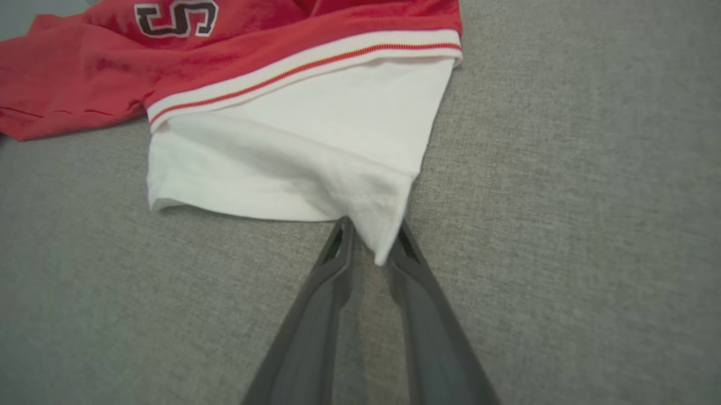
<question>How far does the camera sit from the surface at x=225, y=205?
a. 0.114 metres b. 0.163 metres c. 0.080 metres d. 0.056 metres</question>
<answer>a.</answer>
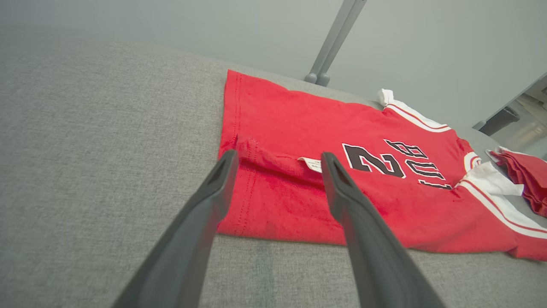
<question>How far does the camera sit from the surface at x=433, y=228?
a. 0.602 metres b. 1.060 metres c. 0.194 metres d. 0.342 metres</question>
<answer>c.</answer>
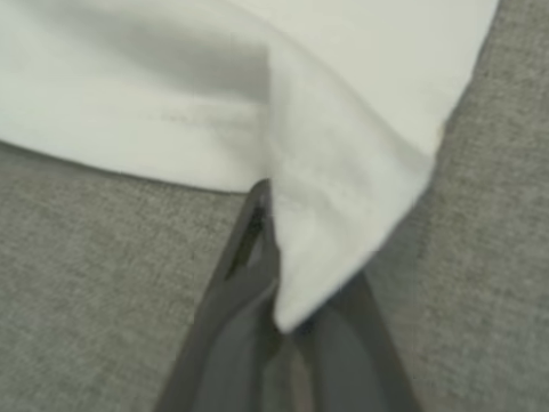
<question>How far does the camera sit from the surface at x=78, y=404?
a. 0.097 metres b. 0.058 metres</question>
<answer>a.</answer>
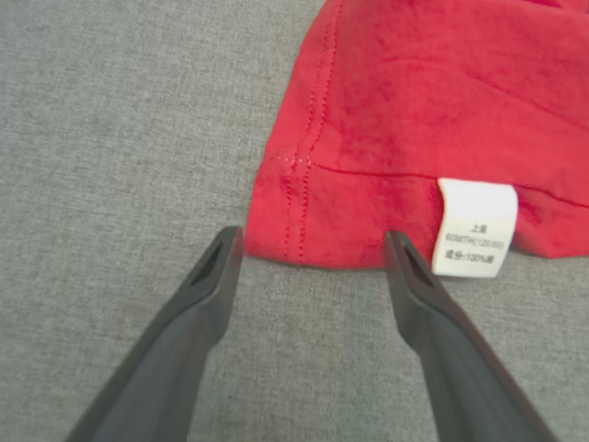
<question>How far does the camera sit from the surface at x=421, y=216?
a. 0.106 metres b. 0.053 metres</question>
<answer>a.</answer>
